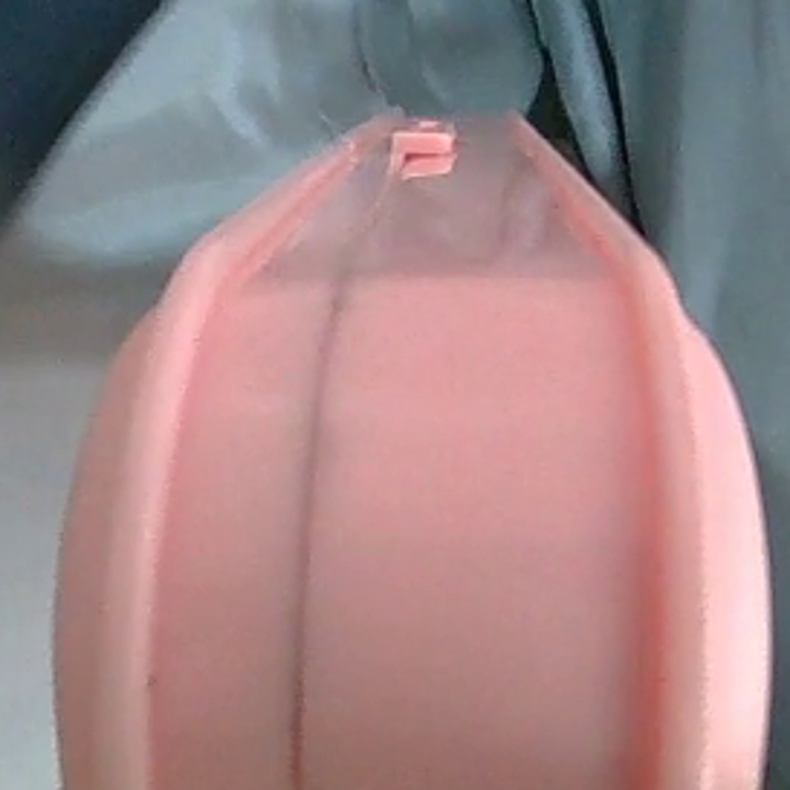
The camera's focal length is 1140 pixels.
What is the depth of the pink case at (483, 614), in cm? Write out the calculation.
Actual size ≈ 3.3 cm
Edges: (59, 614), (765, 614)
Size in the image = 765 - 59 = 706 px
Distance from the camera = focal length · actual size / size in the image = 1140 · 3.3 / 706 = 5.3 cm
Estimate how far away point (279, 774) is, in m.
0.052
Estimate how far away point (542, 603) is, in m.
0.052
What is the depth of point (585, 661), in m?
0.051
